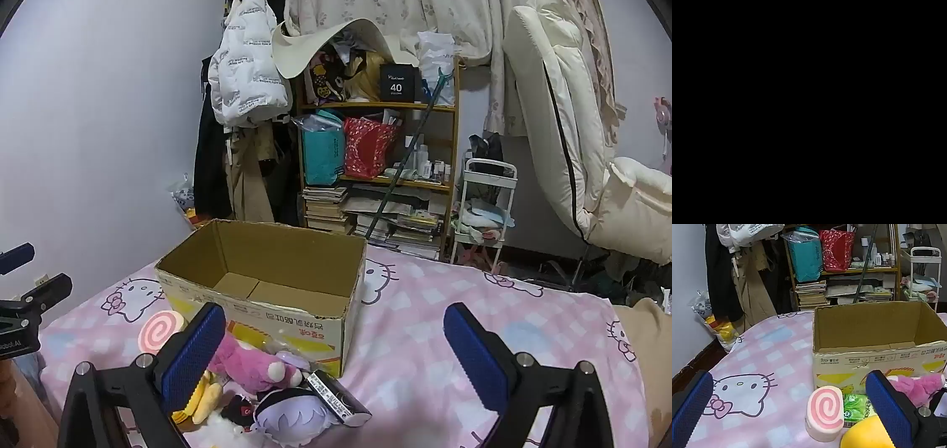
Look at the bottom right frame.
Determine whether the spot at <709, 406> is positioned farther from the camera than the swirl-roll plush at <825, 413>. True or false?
true
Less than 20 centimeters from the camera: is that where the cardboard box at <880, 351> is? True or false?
false
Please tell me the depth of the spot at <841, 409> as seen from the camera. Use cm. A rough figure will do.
It's 26 centimeters away.
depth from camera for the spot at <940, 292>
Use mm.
Roughly 1229 millimeters from the viewpoint.
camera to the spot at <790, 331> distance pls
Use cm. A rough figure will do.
55 centimeters, roughly.
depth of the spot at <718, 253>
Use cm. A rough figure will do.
Roughly 91 centimeters.
